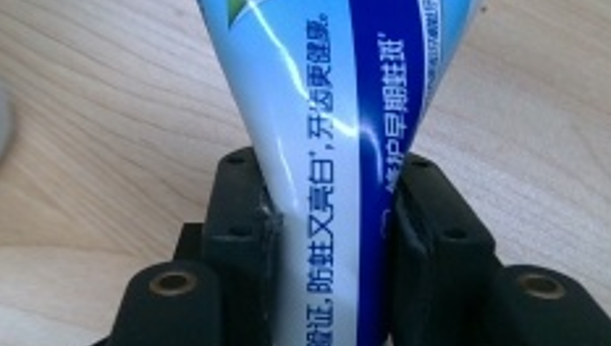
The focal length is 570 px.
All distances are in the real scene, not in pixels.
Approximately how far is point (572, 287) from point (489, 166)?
0.330 ft

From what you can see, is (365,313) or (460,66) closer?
(365,313)

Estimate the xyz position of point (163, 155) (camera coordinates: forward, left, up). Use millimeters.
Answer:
(166, 42, 5)

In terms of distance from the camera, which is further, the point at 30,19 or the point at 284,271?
the point at 30,19

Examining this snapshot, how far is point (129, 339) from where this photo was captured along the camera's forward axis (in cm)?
6.1

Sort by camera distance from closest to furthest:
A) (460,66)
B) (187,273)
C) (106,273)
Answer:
(187,273)
(106,273)
(460,66)

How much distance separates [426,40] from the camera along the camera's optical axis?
0.277 ft

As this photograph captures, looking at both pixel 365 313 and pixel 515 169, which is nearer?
pixel 365 313

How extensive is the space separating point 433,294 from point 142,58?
127 mm

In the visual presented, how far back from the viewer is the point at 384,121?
8.4 centimetres

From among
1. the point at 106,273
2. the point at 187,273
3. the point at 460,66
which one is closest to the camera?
the point at 187,273

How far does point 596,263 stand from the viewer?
0.547ft

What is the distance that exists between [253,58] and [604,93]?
139mm

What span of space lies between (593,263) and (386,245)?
10.7 cm

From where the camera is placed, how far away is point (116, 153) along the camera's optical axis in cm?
16.5

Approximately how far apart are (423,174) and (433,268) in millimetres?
24

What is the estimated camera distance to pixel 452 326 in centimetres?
7.9

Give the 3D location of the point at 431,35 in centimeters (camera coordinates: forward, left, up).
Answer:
(8.5, -1.8, 2.0)

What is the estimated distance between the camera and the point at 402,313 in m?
0.085

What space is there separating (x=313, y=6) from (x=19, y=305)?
0.405 ft

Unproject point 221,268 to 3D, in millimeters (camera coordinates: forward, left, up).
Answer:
(77, 11, -13)

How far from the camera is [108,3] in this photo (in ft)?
0.579

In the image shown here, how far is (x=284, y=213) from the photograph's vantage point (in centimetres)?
8.5
